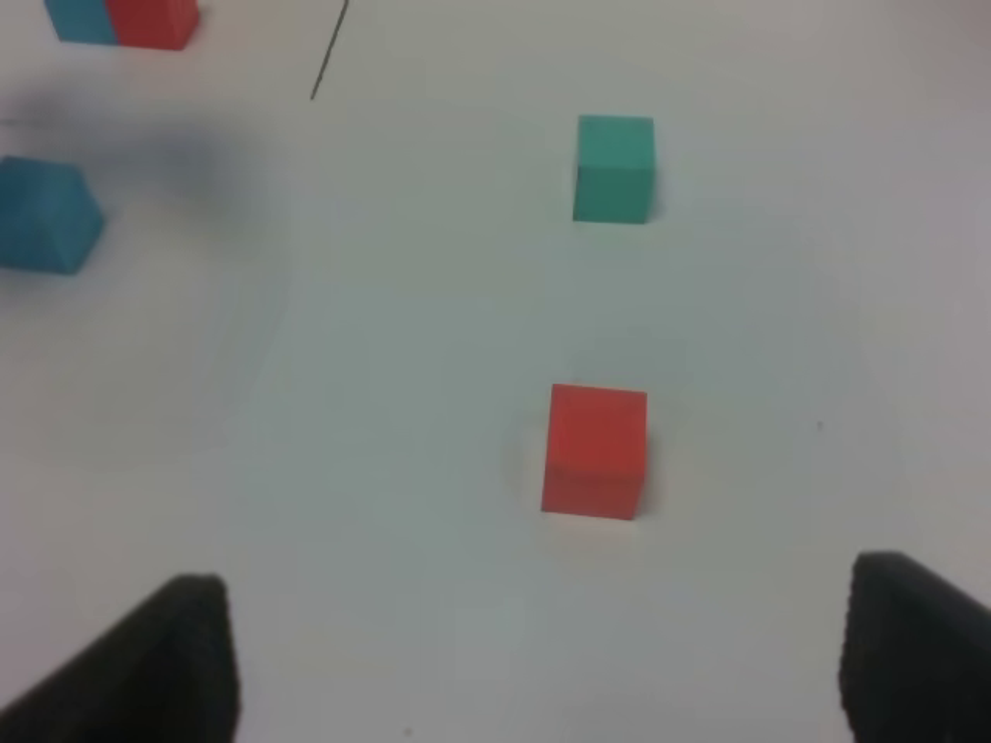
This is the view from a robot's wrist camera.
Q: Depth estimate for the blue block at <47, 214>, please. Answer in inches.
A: about 18.1 in
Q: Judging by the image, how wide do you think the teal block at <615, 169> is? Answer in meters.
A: about 0.040 m
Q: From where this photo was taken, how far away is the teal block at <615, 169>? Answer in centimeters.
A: about 49.3 cm
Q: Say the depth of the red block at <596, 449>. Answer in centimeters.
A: about 37.7 cm
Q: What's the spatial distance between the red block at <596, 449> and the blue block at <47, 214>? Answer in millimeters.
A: about 291 mm
